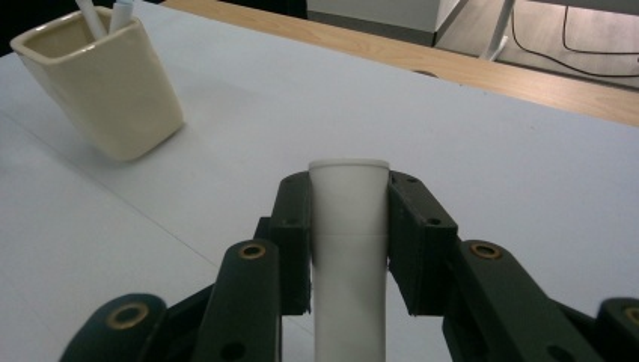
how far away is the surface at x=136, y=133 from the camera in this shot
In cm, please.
29.0

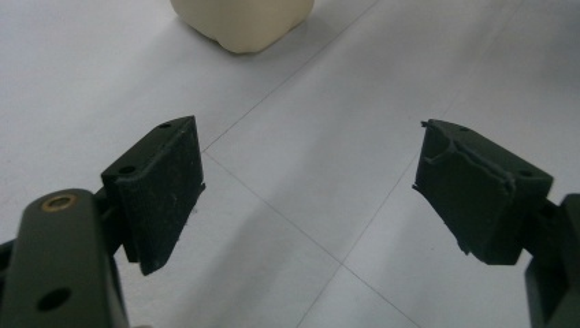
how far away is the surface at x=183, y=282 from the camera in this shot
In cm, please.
12.9

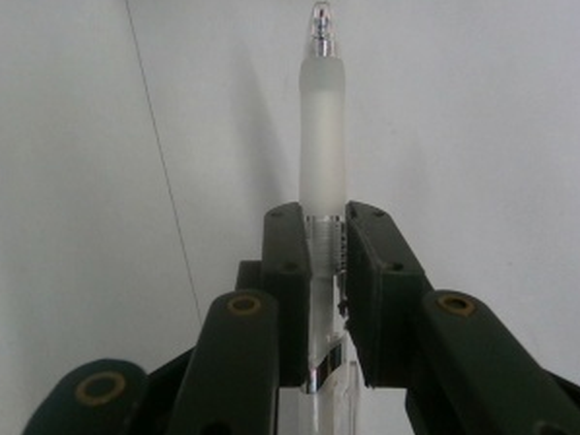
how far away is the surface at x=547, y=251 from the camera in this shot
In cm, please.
15.1

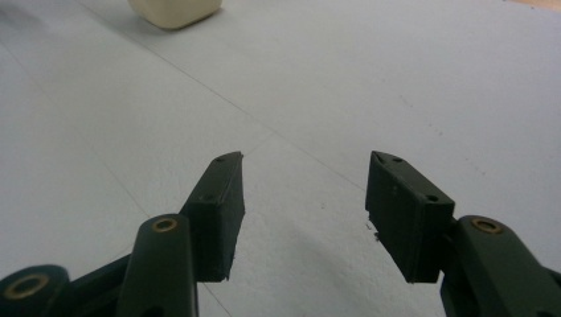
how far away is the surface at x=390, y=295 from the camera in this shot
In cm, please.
12.7

